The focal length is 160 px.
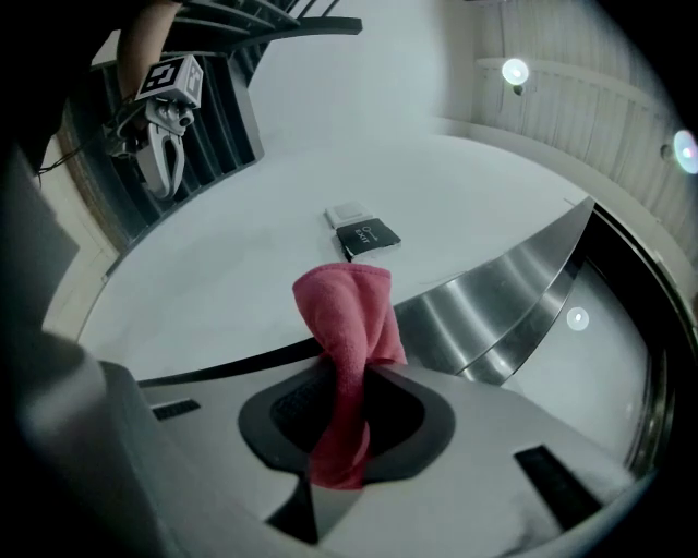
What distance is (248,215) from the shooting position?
1.390 feet

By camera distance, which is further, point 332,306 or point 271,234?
point 271,234

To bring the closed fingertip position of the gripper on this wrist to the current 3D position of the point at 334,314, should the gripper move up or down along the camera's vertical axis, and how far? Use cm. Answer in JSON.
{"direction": "up", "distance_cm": 2.7}

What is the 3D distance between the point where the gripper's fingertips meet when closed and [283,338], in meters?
0.097

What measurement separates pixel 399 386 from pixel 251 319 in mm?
197

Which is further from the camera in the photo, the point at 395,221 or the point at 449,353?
the point at 395,221

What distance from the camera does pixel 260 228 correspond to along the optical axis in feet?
1.164

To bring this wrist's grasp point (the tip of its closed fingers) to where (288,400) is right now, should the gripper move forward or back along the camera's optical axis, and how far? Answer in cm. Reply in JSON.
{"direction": "back", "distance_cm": 4.8}

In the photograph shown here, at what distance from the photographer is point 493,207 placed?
317mm

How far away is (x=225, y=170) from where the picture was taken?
1117 mm

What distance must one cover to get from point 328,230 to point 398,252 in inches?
5.57

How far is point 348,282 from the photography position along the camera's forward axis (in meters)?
0.111

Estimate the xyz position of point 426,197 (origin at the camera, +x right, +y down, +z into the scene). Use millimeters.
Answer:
(189, -188, 364)

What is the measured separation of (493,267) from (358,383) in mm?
188

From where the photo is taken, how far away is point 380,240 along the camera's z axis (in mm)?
254

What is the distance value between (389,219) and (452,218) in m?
0.130

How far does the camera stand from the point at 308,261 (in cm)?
25.6

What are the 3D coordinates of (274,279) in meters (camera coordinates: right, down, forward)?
(-0.116, 0.009, 0.237)

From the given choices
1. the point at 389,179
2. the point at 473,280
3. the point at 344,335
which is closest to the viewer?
the point at 344,335

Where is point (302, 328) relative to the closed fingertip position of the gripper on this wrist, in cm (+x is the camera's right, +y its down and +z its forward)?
(-4.7, 1.0, 7.2)

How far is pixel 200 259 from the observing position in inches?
12.06

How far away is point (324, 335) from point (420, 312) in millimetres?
84

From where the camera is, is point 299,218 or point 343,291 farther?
point 299,218

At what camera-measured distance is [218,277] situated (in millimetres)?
256

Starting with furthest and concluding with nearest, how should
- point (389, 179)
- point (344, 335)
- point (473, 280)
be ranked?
1. point (389, 179)
2. point (473, 280)
3. point (344, 335)

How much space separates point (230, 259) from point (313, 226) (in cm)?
18.3

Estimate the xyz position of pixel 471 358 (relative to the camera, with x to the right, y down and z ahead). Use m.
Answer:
(0.092, 0.064, 0.100)
